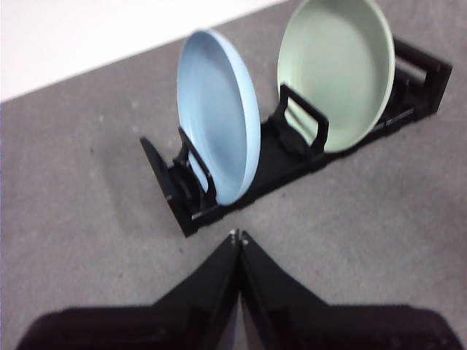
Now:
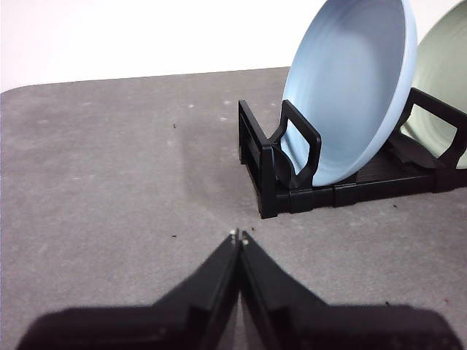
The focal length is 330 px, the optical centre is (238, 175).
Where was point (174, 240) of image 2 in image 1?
[122, 280]
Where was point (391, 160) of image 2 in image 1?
[280, 147]
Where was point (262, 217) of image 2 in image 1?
[186, 237]
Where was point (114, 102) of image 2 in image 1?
[25, 133]
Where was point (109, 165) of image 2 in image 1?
[46, 215]
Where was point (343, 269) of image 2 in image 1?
hidden
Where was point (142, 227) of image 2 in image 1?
[93, 274]
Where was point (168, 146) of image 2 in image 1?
[93, 178]
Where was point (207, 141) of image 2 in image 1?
[126, 163]
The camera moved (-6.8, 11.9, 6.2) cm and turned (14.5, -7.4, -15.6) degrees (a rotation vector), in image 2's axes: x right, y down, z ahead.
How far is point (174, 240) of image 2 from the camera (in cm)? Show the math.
Same point in image 1: (122, 280)
Lens distortion: small
Without the rotation = (122, 280) rotated by (-14.5, 7.4, 15.6) degrees = (121, 340)
Parallax in y = 340 − 240 = 100 px
Pixels from centre = 340 − 175 = 165 px
Depth = (focal length × move down − pixels from centre × move ahead) / parallax = (330 × 11.9 − 165 × 6.2) / 100 = (3927 − 1023) / 100 = 2904 / 100 = 29.0 cm
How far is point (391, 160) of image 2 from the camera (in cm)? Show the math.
Same point in image 1: (280, 147)
Lens distortion: small
Without the rotation = (280, 147) rotated by (-14.5, 7.4, 15.6) degrees = (320, 250)
Parallax in y = 250 − 160 = 90 px
Pixels from centre = 250 − 175 = 75 px
Depth = (focal length × move down − pixels from centre × move ahead) / parallax = (330 × 11.9 − 75 × 6.2) / 90 = (3927 − 465) / 90 = 3462 / 90 = 38.5 cm
